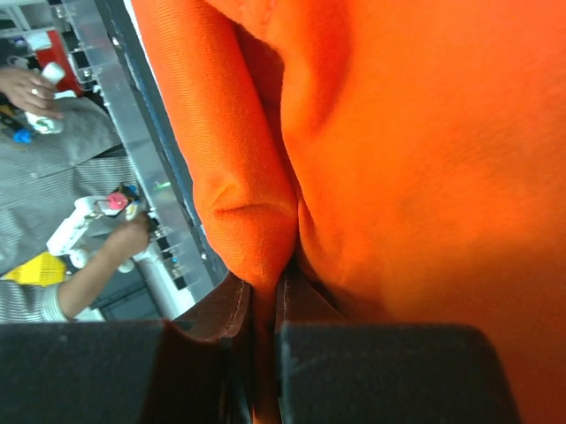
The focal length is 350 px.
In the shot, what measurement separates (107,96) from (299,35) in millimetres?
714

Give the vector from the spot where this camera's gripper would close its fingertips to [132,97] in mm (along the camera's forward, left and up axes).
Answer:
(256, 174, 156)

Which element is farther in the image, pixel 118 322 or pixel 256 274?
pixel 256 274

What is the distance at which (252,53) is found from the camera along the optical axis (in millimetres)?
100

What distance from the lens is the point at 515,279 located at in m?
0.067

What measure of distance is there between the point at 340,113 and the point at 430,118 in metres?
0.024

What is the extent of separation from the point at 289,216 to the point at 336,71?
0.045 metres

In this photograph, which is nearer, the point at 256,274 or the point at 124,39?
the point at 256,274

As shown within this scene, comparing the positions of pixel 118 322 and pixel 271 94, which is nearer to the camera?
pixel 118 322

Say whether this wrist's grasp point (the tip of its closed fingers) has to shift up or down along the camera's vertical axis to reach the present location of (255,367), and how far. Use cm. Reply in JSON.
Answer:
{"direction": "down", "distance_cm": 2.7}

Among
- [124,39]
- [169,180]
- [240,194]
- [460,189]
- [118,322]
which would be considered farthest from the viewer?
[169,180]

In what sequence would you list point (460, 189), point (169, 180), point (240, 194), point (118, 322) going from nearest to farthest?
1. point (118, 322)
2. point (460, 189)
3. point (240, 194)
4. point (169, 180)

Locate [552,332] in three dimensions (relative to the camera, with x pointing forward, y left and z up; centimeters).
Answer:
(6.6, -5.2, -2.3)

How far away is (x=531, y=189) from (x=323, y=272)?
2.44 inches

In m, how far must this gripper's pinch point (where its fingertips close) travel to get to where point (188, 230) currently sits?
0.322

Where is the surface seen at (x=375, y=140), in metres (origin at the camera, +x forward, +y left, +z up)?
(0.080, -0.021, 0.017)

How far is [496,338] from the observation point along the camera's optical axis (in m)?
0.074

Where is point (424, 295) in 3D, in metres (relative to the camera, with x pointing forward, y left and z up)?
(0.085, -0.034, -0.020)

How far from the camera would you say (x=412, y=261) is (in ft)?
0.277

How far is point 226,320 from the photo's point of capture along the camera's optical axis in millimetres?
78

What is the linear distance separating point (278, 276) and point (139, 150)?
531 millimetres

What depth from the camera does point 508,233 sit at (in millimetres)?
65

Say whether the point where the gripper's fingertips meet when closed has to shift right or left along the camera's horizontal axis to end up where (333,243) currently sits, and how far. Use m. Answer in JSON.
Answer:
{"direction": "right", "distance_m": 0.020}

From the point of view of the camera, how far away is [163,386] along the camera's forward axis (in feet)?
0.133

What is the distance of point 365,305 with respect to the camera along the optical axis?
0.333 feet

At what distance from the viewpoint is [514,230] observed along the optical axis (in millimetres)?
64

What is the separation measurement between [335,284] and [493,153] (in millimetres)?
60
